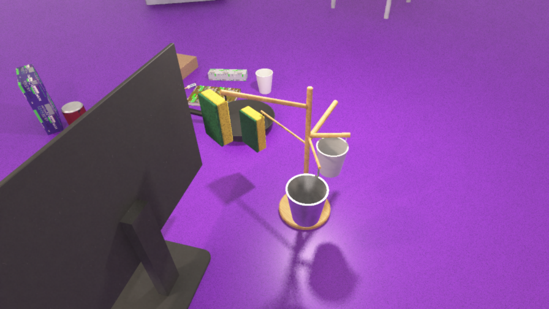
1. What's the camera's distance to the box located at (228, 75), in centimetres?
Approx. 153.0 cm.
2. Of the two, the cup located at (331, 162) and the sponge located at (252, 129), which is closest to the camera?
The cup.
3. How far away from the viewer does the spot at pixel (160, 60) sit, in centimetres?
Approx. 64.5 cm.
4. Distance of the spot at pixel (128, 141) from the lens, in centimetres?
Approx. 58.9 cm.
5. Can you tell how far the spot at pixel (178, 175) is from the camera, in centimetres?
Approx. 78.3 cm.
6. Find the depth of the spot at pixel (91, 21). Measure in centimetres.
Approx. 221.9 cm.
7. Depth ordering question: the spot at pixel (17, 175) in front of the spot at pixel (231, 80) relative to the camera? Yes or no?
Yes.
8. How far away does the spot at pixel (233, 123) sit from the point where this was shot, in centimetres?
Approx. 128.5 cm.
